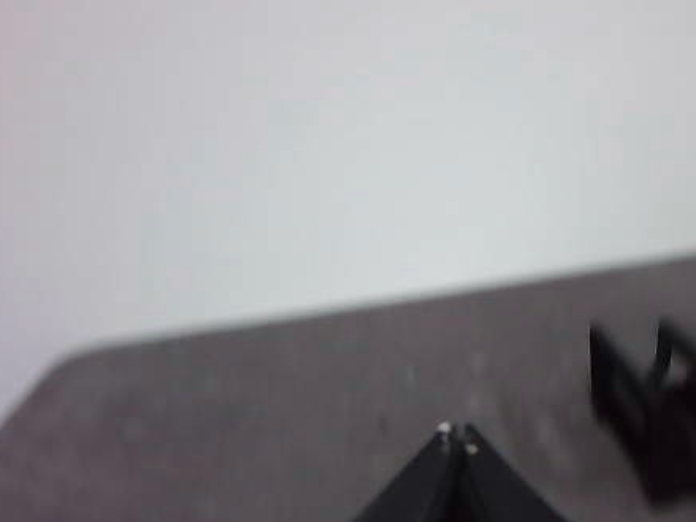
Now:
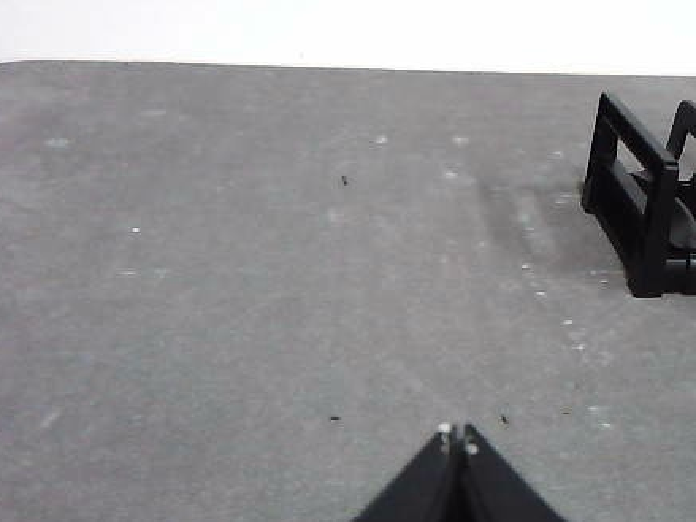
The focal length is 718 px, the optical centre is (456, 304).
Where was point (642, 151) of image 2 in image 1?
[631, 380]
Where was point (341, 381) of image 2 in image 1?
out of view
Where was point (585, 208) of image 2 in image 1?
[597, 420]
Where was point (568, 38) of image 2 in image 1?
[561, 245]
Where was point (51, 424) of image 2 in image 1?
out of view
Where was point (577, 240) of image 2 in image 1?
[593, 455]
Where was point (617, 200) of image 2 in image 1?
[621, 414]
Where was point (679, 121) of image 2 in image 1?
[662, 336]
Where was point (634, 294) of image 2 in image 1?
[650, 506]
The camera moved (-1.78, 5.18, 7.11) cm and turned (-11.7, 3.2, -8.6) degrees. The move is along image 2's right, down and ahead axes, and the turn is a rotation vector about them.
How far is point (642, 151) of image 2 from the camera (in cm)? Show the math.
Same point in image 1: (631, 380)
Lens distortion: small
Without the rotation = (631, 380) rotated by (11.7, -3.2, 8.6) degrees = (586, 255)
Shift in y = 255 - 151 = 104 px
Pixels from centre = 255 - 304 = -49 px
Depth = (focal length * move down - pixels from centre * move ahead) / shift = (718 * 5.18 - (-49) * 7.11) / 104 = (3719.24 - (-348.39)) / 104 = 4067.63 / 104 = 39.1 cm
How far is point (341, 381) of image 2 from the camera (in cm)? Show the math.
Same point in image 1: out of view, so can't triangulate
Depth by eye ~ 32.0 cm
